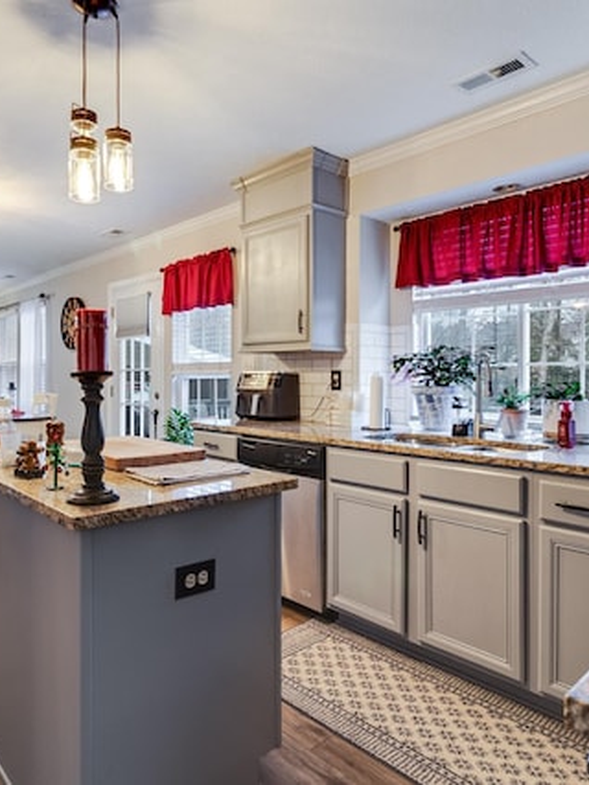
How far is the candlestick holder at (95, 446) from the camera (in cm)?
143.0
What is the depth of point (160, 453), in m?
1.937
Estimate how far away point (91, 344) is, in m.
1.408
